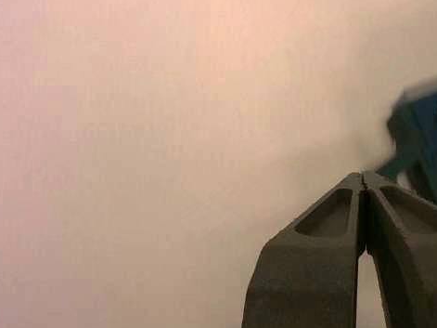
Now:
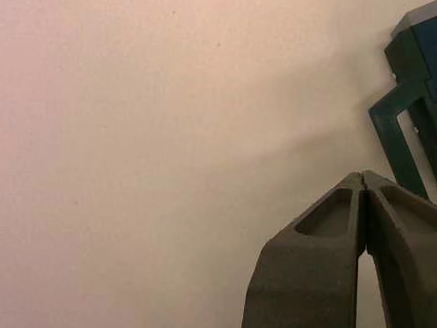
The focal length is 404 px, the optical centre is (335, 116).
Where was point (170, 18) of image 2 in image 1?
[197, 90]
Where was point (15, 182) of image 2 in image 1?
[38, 236]
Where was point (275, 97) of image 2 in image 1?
[286, 162]
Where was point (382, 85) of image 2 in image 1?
[383, 152]
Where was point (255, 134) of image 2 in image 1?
[266, 195]
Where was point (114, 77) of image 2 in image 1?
[142, 141]
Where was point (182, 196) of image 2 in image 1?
[194, 254]
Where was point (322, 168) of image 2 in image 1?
hidden
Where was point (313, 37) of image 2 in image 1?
[322, 110]
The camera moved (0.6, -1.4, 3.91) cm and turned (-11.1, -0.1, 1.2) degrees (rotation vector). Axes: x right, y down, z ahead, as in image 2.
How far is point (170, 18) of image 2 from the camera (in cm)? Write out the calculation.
Match in image 1: (197, 90)
Lens distortion: small
Corrected for the turn = (197, 90) rotated by (11.1, 0.1, -1.2) degrees = (192, 12)
Parallax in x = 192 − 170 = 22 px
Pixels from centre = 192 − 335 = -143 px
Depth = (focal length × move right − pixels from centre × move ahead) / parallax = (404 × 0.6 − (-143) × 3.91) / 22 = (242.4 − (-559.13)) / 22 = 801.53 / 22 = 36.4 cm
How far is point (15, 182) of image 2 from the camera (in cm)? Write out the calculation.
Match in image 1: (38, 236)
Lens distortion: too large to triangulate
Depth by eye ≈ 36.1 cm
